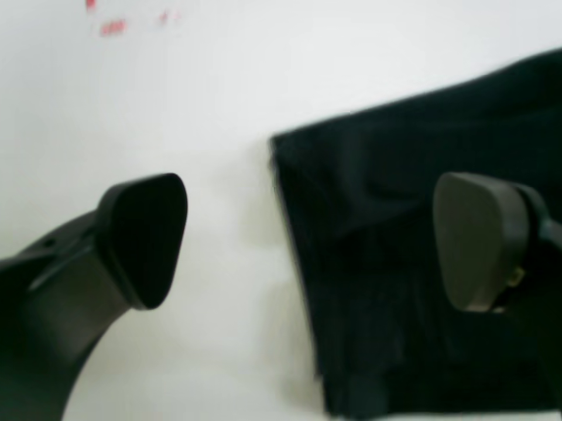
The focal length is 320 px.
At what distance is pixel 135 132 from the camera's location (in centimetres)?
26.1

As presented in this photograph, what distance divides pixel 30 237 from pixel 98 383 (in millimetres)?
128

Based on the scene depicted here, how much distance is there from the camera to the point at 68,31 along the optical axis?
0.283 m

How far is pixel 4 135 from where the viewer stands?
0.293 meters

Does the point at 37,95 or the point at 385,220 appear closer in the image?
the point at 385,220

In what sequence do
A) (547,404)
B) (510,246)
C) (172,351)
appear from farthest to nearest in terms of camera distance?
(172,351)
(547,404)
(510,246)

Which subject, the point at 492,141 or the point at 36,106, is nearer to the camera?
the point at 492,141

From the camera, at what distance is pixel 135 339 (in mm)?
252

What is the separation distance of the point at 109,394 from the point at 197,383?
0.241 feet

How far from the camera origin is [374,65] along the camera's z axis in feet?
0.714

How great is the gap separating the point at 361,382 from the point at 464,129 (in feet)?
0.601

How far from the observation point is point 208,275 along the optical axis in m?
0.238

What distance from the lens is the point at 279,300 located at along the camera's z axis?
0.224 meters

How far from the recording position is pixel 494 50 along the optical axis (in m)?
0.198

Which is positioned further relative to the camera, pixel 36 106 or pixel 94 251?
pixel 36 106

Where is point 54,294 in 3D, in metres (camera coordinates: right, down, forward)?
(-0.042, 0.016, 0.064)

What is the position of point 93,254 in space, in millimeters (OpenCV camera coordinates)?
(-39, 9, 72)

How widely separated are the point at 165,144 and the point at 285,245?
0.397ft

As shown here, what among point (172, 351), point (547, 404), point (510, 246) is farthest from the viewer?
point (172, 351)

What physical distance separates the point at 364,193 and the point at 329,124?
55mm

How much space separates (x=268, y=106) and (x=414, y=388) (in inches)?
8.62

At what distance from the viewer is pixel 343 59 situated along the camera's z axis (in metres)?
0.223

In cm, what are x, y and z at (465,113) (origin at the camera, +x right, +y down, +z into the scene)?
(12.4, -6.5, 20.1)
